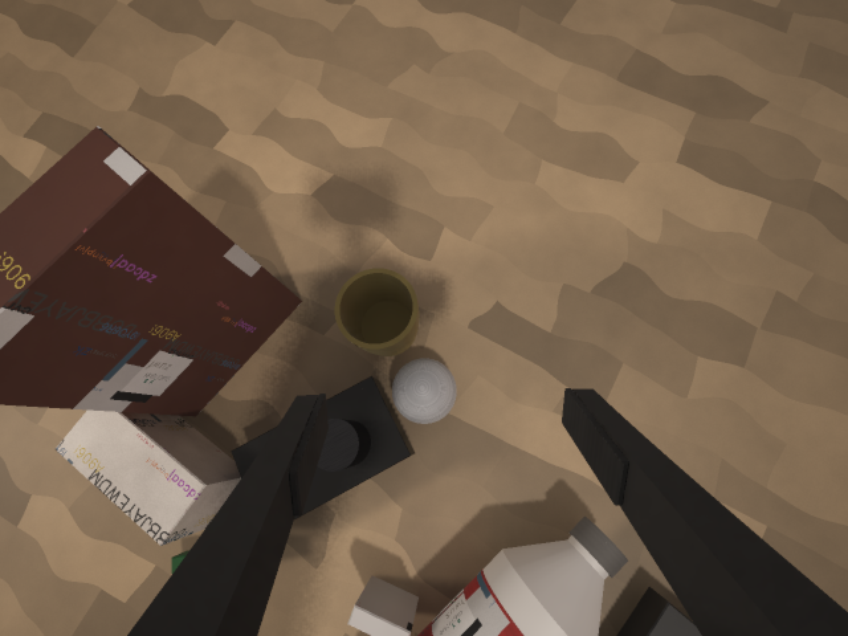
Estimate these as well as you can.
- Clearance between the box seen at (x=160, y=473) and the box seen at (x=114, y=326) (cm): 0.7
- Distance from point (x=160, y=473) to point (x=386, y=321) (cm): 16.5
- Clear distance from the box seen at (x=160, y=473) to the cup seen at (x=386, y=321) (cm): 11.4
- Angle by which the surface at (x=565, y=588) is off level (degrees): 36
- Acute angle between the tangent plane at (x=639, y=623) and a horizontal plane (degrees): 90
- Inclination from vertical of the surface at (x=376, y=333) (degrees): 90
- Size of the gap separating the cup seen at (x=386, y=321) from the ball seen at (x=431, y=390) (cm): 1.0
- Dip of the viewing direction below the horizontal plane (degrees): 75
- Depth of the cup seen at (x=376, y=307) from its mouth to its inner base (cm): 4.8
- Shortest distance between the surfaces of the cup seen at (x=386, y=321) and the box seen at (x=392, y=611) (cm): 13.8
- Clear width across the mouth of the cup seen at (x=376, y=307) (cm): 4.6
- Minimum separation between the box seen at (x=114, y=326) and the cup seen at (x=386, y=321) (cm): 4.4
